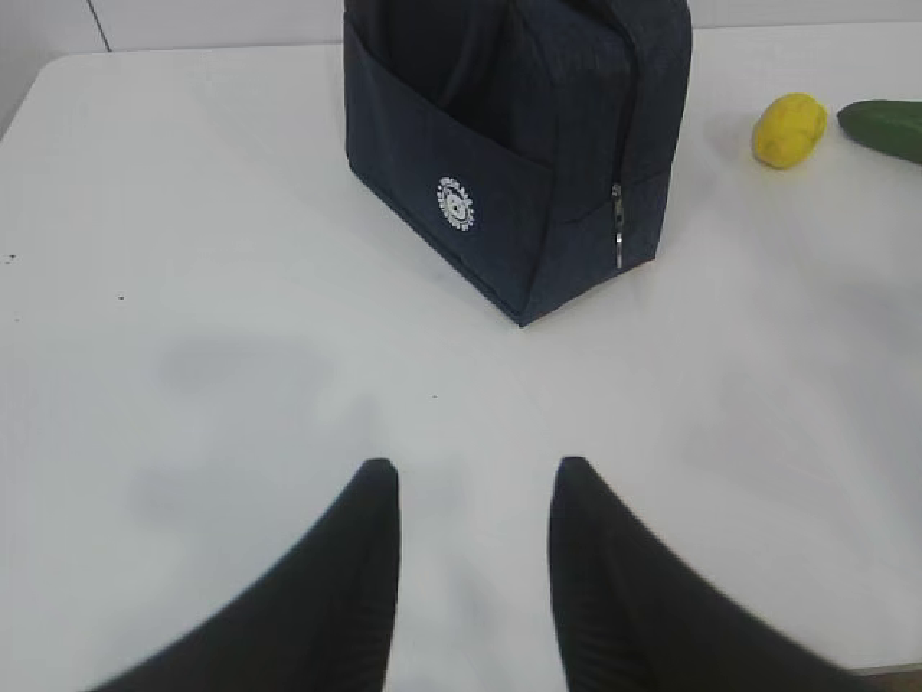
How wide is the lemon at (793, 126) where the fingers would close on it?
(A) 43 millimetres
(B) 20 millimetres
A
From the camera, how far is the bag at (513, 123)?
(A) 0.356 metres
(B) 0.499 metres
A
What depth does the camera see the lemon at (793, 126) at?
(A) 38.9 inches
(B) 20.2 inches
B
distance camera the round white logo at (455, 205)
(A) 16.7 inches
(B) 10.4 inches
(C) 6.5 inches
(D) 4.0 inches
A
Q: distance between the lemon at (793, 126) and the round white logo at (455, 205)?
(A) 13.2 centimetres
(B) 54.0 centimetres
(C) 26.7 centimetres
C
